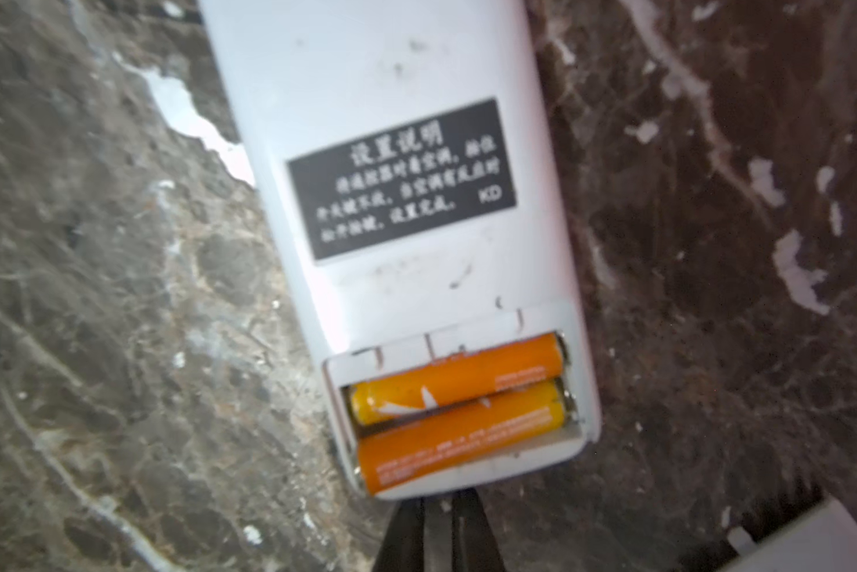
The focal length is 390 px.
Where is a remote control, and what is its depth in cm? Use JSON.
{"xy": [382, 59], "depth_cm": 6.4}
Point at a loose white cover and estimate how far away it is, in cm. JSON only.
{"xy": [785, 571], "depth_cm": 10.0}
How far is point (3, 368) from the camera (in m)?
0.097
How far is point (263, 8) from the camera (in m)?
0.063
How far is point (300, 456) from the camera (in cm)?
10.1
